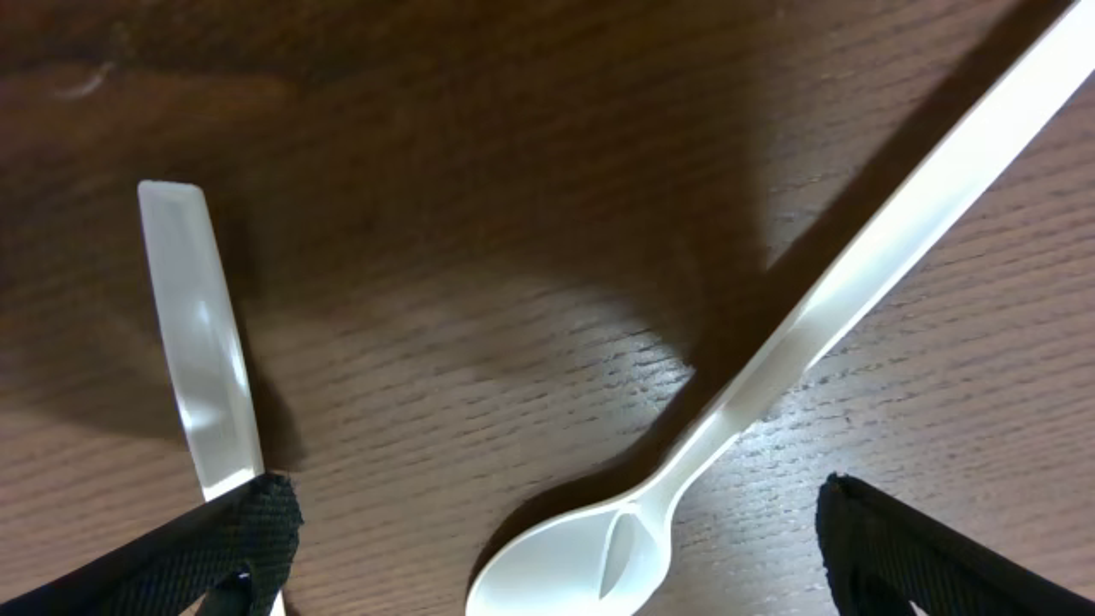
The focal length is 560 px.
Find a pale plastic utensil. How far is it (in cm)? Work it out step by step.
Location: (199, 334)
Edge pixels: (162, 344), (234, 327)
Span in the image = sqrt((234 - 162)^2 + (344 - 327)^2) = 74 px
Real span ≈ 1.1 cm
Depth = focal length * real span / span in the image = 560 * 1.1 / 74 = 8.3 cm
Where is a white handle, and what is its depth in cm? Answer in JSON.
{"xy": [998, 127], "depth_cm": 7.8}
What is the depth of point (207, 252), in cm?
7.9
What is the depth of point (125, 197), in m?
0.077
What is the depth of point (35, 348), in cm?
8.7
